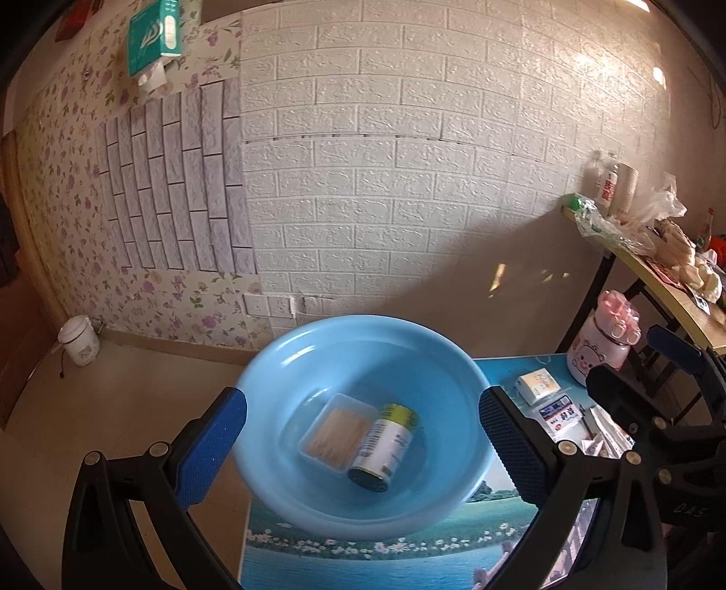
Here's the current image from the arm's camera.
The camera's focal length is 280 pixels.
the spot at pixel (197,366) or the spot at pixel (530,440) in front - The spot at pixel (530,440).
viewer distance to the spot at pixel (279,381) - 0.298 m.
d(the spot at pixel (197,366), the spot at pixel (530,440)) - 1.288 m.
the spot at pixel (496,265) depth (from camera) - 0.751 m.
the spot at pixel (382,305) depth - 0.861 m.
3D dist the spot at pixel (279,381) to the spot at pixel (258,483) - 0.136 m.
nearer to lens (the spot at pixel (125,270) / the spot at pixel (258,483)) - The spot at pixel (258,483).
distance the spot at pixel (125,270) to the spot at pixel (382,305) - 1.041 m.
